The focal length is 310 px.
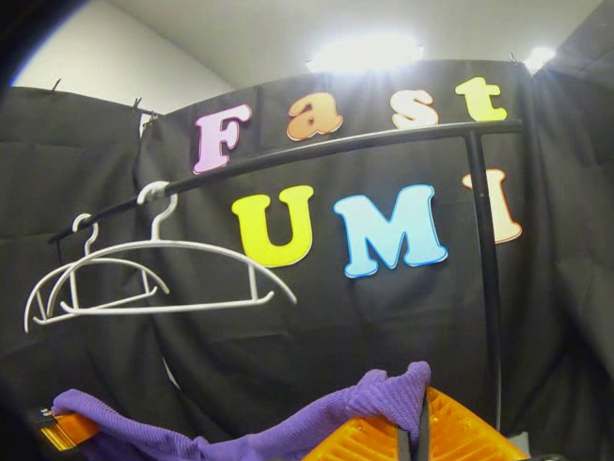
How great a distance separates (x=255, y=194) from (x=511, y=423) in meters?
1.55

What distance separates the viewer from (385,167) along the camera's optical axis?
1074mm

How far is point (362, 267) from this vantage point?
39.98 inches

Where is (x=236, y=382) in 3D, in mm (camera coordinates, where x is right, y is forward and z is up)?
(-334, 1051, -656)

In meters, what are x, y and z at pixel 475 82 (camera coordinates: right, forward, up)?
(0.674, 1.040, 0.782)

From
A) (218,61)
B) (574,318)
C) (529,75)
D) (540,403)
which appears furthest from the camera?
(218,61)

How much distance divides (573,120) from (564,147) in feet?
0.41

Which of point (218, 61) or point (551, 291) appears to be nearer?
point (551, 291)

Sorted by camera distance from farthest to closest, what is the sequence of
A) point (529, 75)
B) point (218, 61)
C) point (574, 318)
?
point (218, 61), point (529, 75), point (574, 318)

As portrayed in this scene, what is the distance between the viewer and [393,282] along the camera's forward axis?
3.190 feet

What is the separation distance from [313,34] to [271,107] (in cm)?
198.4

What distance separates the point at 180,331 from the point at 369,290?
0.81 m

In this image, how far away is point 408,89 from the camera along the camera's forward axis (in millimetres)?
1122

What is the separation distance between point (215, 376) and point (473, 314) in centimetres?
104.7

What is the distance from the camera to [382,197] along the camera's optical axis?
1.05 m

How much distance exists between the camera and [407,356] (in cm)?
89.7

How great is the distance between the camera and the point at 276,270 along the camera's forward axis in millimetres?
1111

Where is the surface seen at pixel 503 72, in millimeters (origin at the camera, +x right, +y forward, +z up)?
(824, 1010, 884)

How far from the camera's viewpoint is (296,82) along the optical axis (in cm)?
127.6

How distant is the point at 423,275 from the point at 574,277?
20.57 inches

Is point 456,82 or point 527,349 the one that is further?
point 456,82

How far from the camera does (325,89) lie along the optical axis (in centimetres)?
122.7
